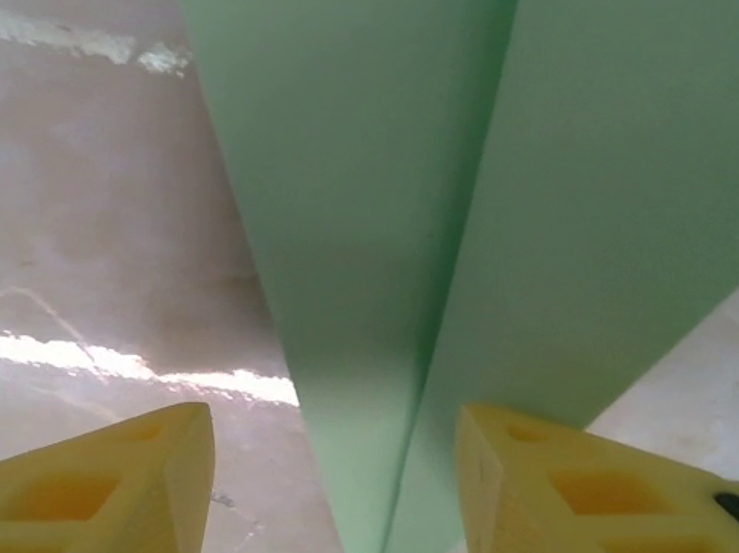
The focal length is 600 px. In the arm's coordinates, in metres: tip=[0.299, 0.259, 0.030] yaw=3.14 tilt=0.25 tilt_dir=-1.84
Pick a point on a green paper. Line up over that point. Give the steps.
Green paper: at (652, 159)
Where the gripper would land: (330, 380)
Gap right in the image ≈ 0.044 m
Gap up in the image ≈ 0.043 m
Image right, in the arm's axes = (cos(yaw), sin(yaw)) = (cos(3.14), sin(3.14)) = (-1.000, 0.002)
Image up, in the arm's axes = (-sin(yaw), cos(yaw)) = (-0.002, -1.000)
Move = gap right * image right + gap up * image up = 0.044 * (-1.000, 0.002) + 0.043 * (-0.002, -1.000) = (-0.044, -0.043) m
New position = tip + move = (0.299, 0.259) + (-0.044, -0.043) = (0.255, 0.216) m
Length of the move = sqrt((-0.044)^2 + (-0.043)^2) = 0.062 m
Lined up before the move (within 0.02 m)? 0.062 >= 0.02, so no
